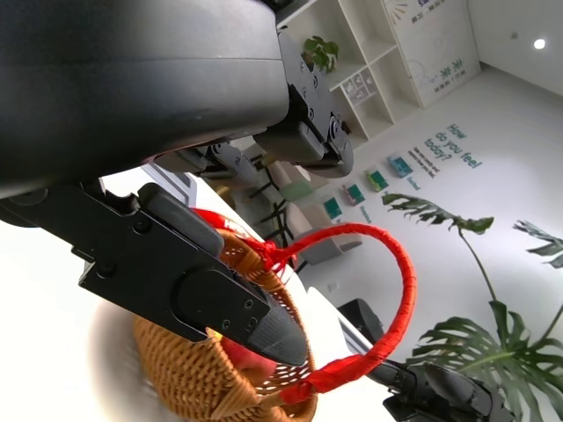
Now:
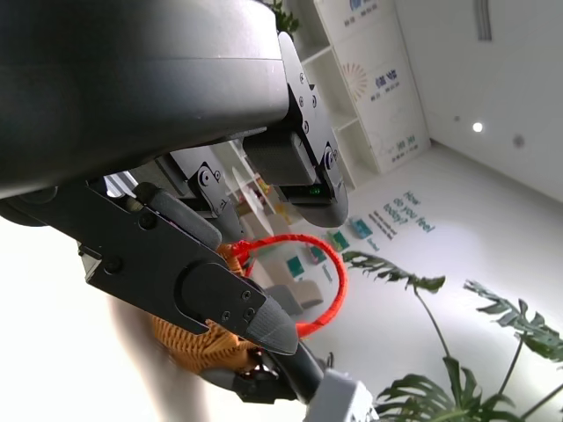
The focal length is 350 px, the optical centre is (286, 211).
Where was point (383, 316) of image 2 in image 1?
[425, 257]
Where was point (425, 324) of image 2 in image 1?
[468, 264]
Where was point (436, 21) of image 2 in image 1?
out of view
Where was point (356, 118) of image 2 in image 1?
[395, 45]
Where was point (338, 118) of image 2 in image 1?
[374, 46]
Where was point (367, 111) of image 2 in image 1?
[407, 35]
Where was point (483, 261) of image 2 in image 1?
[536, 198]
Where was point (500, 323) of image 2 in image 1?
[553, 264]
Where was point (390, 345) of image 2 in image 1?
[431, 285]
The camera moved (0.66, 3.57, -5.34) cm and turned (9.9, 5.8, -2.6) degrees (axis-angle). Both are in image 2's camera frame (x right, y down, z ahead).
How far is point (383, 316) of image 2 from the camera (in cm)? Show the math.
In image 1: (425, 257)
Lens distortion: small
Without the rotation = (425, 257) rotated by (-9.9, -5.8, 2.6) degrees = (386, 323)
Parallax in y = 323 - 316 = 7 px, too small to triangulate
Depth: about 289.8 cm
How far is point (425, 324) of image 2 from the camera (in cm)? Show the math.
In image 1: (468, 264)
Lens distortion: small
Without the rotation = (468, 264) rotated by (-9.9, -5.8, 2.6) degrees = (428, 332)
Parallax in y = 332 - 324 = 8 px, too small to triangulate
Depth: about 267.2 cm
